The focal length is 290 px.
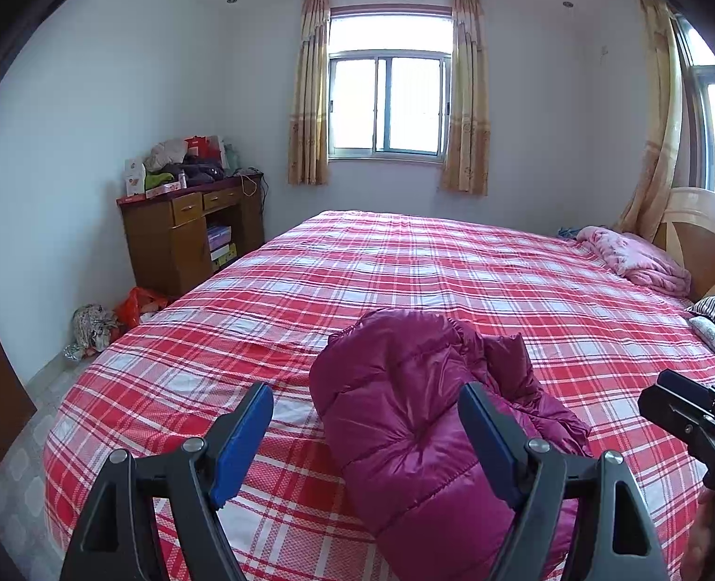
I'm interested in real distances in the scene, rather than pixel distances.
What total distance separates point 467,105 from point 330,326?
6.542 feet

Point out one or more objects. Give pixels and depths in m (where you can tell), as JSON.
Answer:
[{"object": "red plaid bed", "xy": [408, 267], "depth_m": 0.736}, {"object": "folded pink blanket", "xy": [638, 262]}, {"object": "wooden desk", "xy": [192, 234], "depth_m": 1.587}, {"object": "wooden headboard", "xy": [703, 230]}]

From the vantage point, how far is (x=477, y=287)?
0.638 metres

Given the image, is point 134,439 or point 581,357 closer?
point 134,439

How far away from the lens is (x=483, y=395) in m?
0.102

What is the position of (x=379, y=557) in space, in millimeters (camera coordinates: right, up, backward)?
(16, -210, -157)

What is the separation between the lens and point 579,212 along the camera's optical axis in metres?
1.766

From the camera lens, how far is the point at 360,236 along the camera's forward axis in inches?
40.48

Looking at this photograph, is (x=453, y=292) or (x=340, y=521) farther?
(x=453, y=292)

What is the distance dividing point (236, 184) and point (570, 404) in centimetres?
225.7

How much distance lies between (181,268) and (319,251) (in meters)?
1.178

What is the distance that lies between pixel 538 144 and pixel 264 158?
2.219 metres

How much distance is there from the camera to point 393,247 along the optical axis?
0.900 m

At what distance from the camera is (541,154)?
1711 mm

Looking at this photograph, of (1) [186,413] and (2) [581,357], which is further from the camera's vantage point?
(2) [581,357]

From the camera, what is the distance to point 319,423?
0.289 metres

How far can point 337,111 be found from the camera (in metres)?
2.059

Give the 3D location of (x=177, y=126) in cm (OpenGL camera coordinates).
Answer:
(-145.6, 135.8, -175.3)
